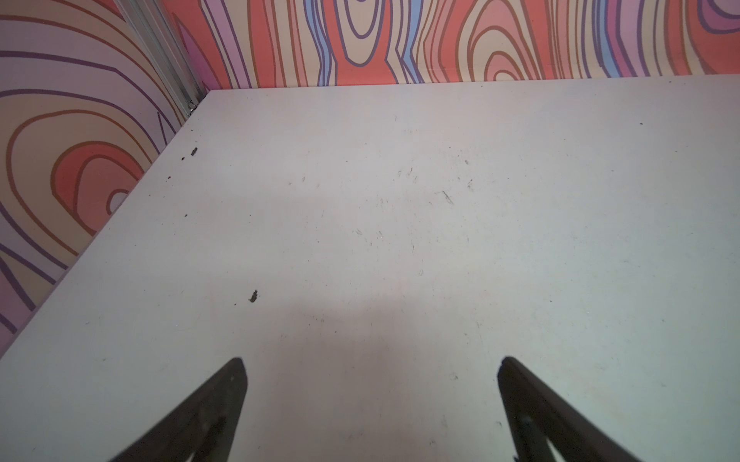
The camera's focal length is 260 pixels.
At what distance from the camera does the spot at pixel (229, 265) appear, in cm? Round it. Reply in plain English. The spot at pixel (229, 265) sits 20 centimetres from the camera.
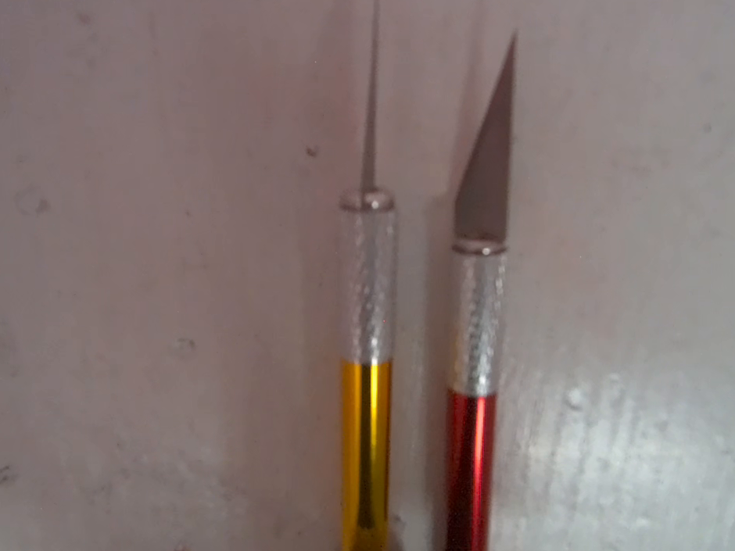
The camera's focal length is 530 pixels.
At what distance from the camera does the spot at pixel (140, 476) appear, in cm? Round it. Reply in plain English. The spot at pixel (140, 476) sits 9 centimetres from the camera.
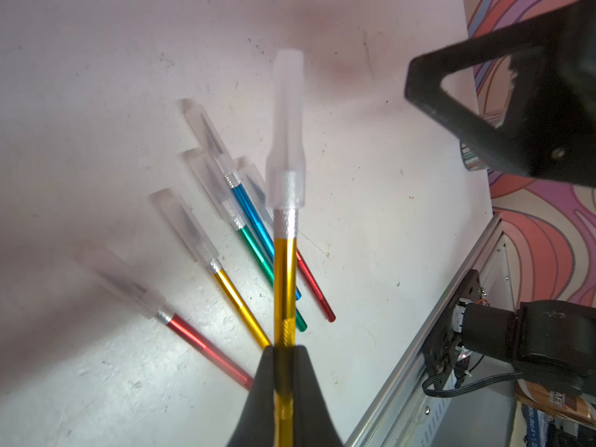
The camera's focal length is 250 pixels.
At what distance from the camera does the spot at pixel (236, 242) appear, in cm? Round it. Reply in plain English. The spot at pixel (236, 242) sits 16 centimetres from the camera.
